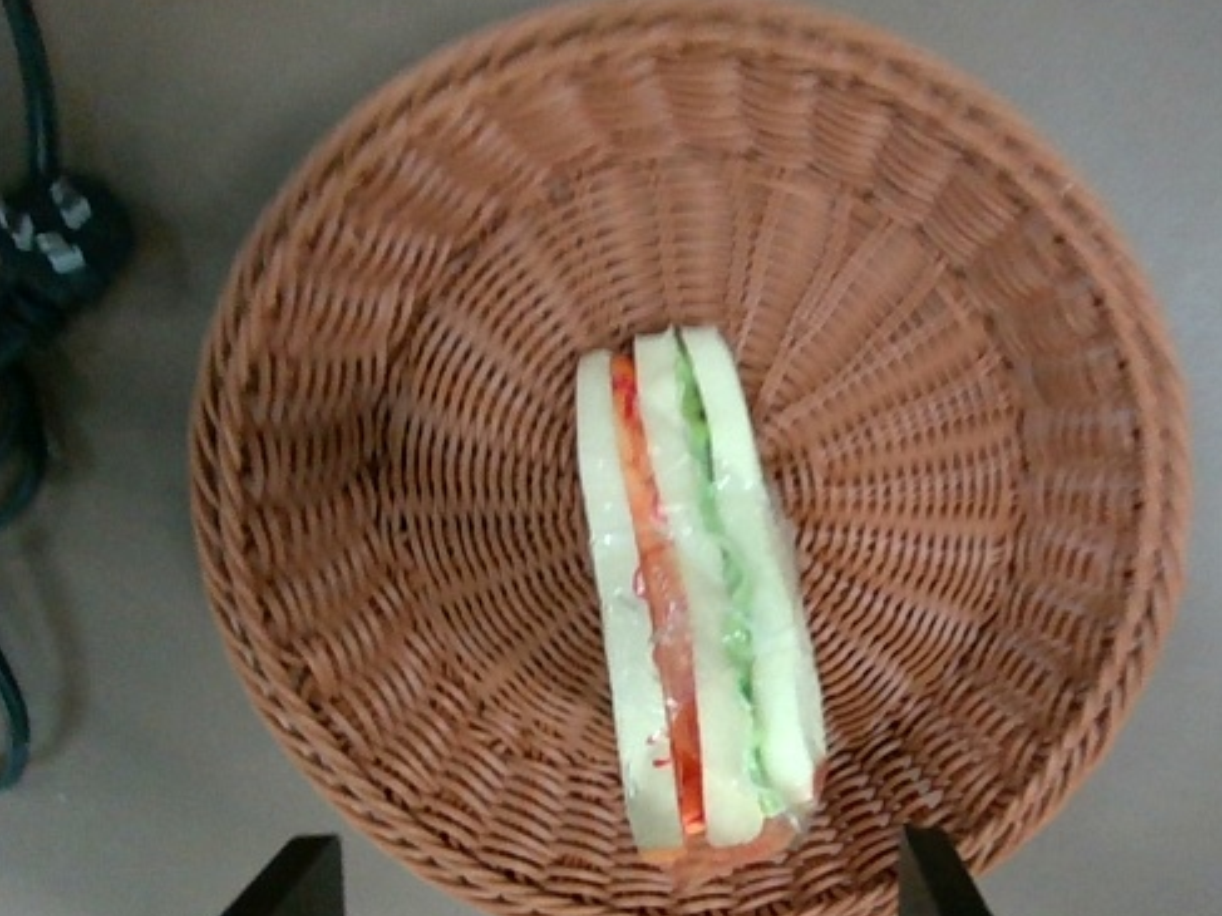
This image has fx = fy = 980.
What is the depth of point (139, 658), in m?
0.353
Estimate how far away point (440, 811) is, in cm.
31.6
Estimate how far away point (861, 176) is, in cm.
29.8
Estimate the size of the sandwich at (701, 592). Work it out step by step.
Physical span: about 15.1 cm
Edges: (666, 332), (738, 865)
Apparent span = sqrt((738 - 666)^2 + (865 - 332)^2) = 538 px
